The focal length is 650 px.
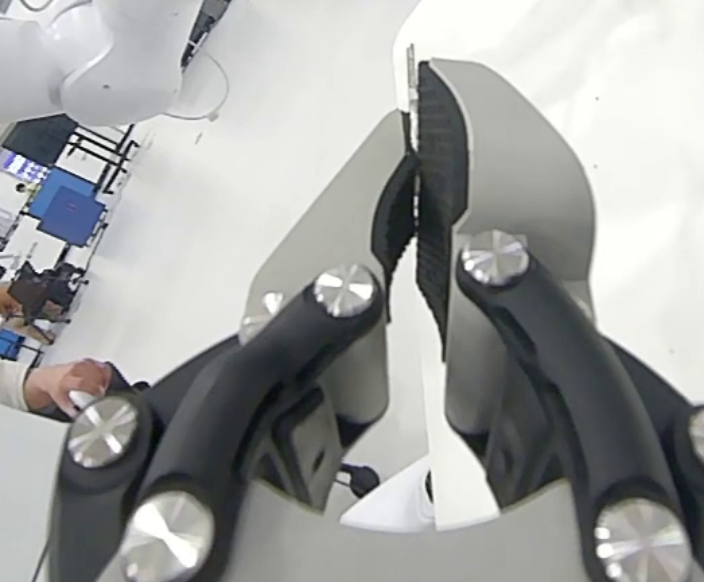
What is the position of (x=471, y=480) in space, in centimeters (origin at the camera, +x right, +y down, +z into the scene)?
(5.9, 8.7, 33.6)

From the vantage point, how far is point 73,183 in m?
4.902

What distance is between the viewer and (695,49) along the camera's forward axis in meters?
0.287

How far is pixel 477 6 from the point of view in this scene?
1.696 feet

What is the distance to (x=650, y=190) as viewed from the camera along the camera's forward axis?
0.288 meters

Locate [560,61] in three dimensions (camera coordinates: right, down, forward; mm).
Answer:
(135, -142, 380)

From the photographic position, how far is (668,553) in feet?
0.204

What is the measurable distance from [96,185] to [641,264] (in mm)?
5222

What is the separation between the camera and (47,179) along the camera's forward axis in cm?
484.9

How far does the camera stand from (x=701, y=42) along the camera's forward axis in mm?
283

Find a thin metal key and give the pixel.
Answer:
[408, 90]

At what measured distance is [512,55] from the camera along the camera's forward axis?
434 millimetres

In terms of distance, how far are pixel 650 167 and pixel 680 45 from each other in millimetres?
69
